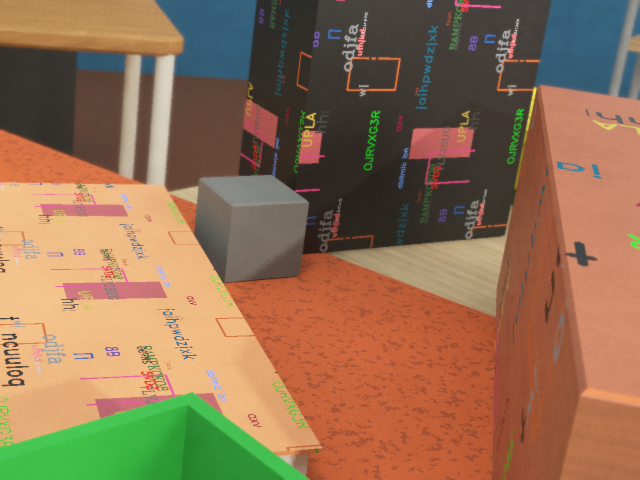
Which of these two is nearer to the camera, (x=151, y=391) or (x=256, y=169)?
(x=151, y=391)

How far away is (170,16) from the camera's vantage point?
341.9 centimetres

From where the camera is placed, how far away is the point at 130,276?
27.3 cm

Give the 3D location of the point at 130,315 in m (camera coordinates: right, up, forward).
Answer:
(-0.044, -0.018, 0.252)

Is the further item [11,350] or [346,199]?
[346,199]

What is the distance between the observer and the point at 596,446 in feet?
0.426

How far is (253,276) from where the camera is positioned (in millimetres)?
312

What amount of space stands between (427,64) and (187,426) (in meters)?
0.198

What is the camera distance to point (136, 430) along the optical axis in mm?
156

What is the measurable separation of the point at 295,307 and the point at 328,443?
0.232 feet

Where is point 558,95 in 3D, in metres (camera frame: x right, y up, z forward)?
(0.065, 0.040, 0.294)

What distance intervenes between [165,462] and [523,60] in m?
0.230

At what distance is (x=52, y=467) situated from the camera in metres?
0.148

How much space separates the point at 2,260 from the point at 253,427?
0.315ft

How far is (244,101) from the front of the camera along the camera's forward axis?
3275mm

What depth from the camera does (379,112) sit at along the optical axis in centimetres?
33.2

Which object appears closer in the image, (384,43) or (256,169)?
(384,43)
